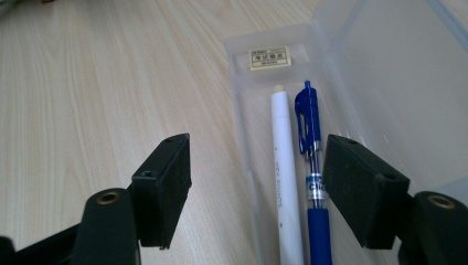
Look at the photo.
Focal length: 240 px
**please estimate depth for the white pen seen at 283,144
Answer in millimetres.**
159 mm

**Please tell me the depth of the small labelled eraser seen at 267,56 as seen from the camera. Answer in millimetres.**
193 mm

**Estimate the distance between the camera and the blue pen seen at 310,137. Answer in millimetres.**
159 mm

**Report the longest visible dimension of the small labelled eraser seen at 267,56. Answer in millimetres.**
31 mm

